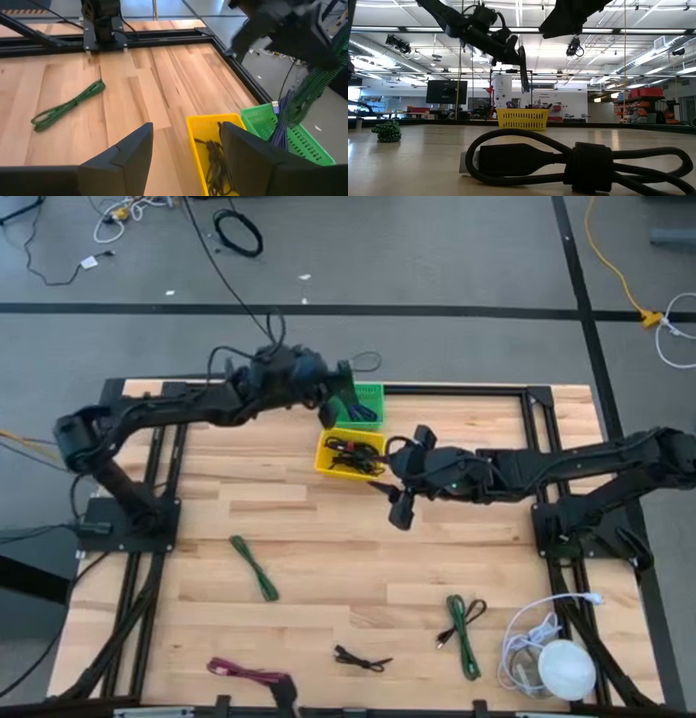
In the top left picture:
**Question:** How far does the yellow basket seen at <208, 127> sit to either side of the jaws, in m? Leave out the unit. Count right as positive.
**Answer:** 0.062

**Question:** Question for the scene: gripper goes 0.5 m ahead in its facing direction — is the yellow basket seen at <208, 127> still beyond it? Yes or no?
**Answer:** no

